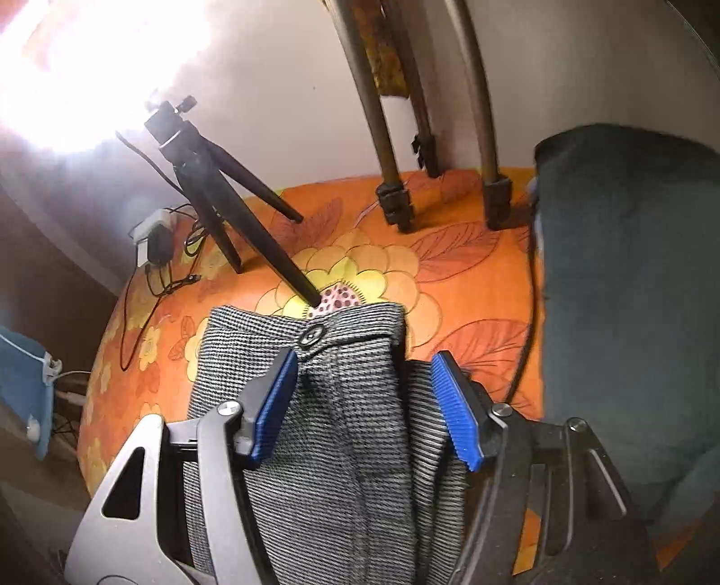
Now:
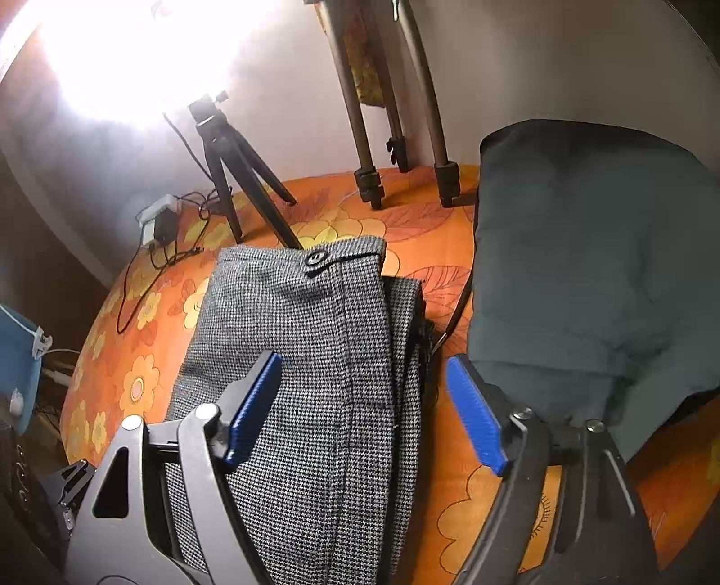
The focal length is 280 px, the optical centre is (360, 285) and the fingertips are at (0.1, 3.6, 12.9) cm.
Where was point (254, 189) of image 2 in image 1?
[242, 219]
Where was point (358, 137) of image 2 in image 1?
[379, 141]
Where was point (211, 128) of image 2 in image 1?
[178, 149]
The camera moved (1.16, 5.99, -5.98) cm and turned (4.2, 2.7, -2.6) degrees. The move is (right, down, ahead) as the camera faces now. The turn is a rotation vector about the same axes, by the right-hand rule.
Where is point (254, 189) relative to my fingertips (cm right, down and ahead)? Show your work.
Match in image 1: (242, 219)
Lens distortion: too large to triangulate
Depth ≈ 25.5 cm
Right of the camera ≈ -10.7 cm
Down from the camera ≈ -9.6 cm
From the fingertips = (right, down, depth) - fingertips = (-10.7, -9.6, 25.5) - (0.1, 3.6, 12.9) = (-10.8, -13.2, 12.6) cm
Between the fingers? no
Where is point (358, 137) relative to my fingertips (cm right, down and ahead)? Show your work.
Match in image 1: (379, 141)
Lens distortion: too large to triangulate
Depth ≈ 25.2 cm
Right of the camera ≈ -0.2 cm
Down from the camera ≈ -14.8 cm
From the fingertips = (right, down, depth) - fingertips = (-0.2, -14.8, 25.2) - (0.1, 3.6, 12.9) = (-0.3, -18.4, 12.3) cm
Between the fingers? no
